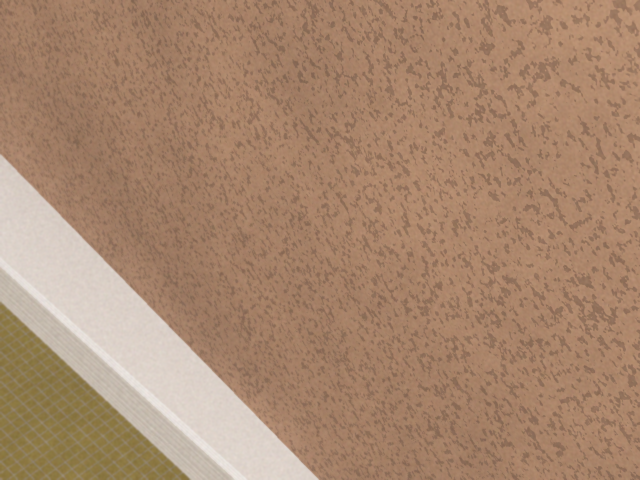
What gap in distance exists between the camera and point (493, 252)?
0.798 feet

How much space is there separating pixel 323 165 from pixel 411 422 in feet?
0.238

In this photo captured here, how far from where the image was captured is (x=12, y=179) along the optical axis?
1.583 ft

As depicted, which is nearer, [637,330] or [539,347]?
[637,330]

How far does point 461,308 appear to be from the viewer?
0.263 m

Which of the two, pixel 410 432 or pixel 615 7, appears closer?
pixel 615 7

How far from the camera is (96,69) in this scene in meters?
0.368

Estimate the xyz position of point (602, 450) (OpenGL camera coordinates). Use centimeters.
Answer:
(5.8, -4.3, -24.5)

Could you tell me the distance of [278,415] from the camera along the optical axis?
0.379 m

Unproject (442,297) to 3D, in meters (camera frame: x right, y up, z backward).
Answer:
(0.027, -0.013, -0.267)

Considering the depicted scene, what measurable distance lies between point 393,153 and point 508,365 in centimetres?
5.2

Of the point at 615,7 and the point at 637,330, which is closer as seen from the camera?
the point at 615,7

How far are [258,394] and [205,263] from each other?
0.048 meters

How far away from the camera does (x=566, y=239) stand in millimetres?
222

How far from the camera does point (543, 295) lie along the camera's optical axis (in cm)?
23.6

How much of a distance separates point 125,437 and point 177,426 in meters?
1.054

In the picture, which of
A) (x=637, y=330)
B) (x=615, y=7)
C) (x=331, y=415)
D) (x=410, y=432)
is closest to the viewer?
(x=615, y=7)

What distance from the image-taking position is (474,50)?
0.219 m

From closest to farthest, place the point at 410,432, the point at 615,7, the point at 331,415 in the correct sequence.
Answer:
the point at 615,7 < the point at 410,432 < the point at 331,415

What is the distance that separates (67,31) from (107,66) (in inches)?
0.92

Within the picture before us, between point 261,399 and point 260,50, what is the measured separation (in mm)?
141

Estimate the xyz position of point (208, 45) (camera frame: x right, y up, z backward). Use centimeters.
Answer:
(-2.8, 4.9, -30.2)

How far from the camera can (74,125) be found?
16.03 inches
